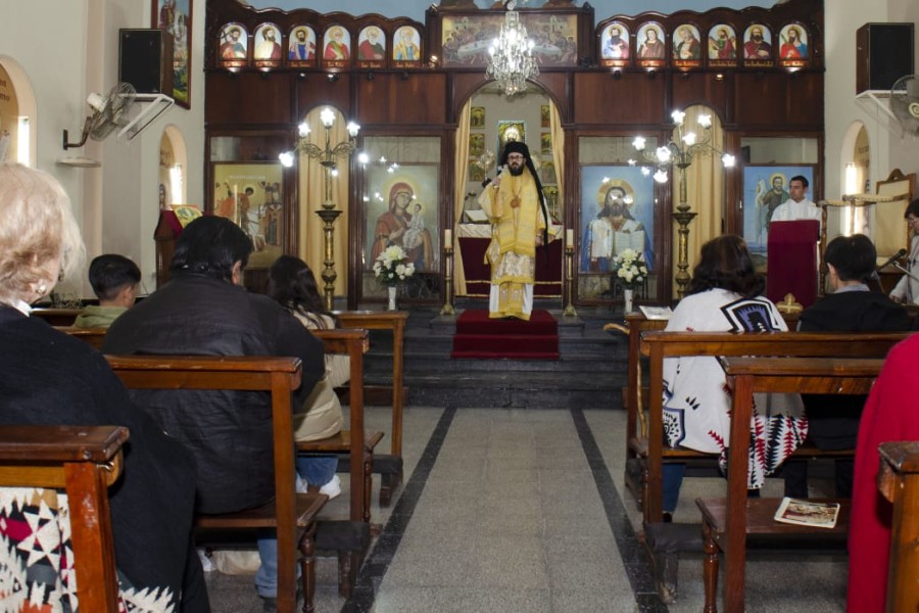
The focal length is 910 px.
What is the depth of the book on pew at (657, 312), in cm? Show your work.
Edges: (640, 310), (672, 312)
Real span ~ 23.1 cm
Span in the image = sqrt((672 - 640)**2 + (312 - 310)**2) = 32 px
Depth = focal length * real span / span in the image = 910 * 23.1 / 32 = 656.9 cm
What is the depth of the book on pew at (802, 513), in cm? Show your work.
Edges: (776, 509), (838, 517)
Real span ~ 22.7 cm
Span in the image = sqrt((838 - 776)**2 + (517 - 509)**2) = 63 px
Depth = focal length * real span / span in the image = 910 * 22.7 / 63 = 327.9 cm
